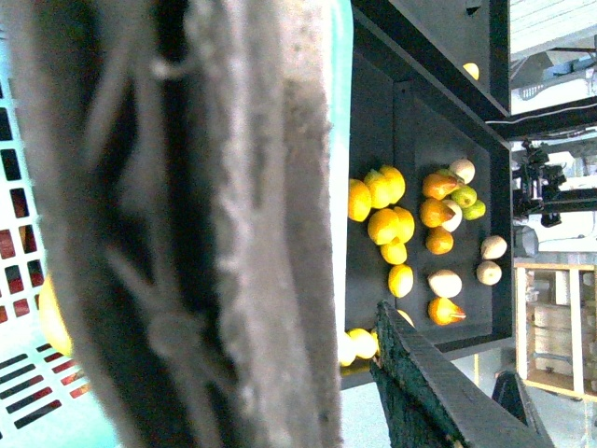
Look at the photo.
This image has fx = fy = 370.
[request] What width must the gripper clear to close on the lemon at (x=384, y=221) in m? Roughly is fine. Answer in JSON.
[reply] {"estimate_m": 0.08}
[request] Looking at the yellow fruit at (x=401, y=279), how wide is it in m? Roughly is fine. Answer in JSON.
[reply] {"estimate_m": 0.06}
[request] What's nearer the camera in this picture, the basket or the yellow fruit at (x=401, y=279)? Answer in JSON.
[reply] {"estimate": "basket"}
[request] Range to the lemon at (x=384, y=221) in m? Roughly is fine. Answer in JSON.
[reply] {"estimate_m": 0.80}
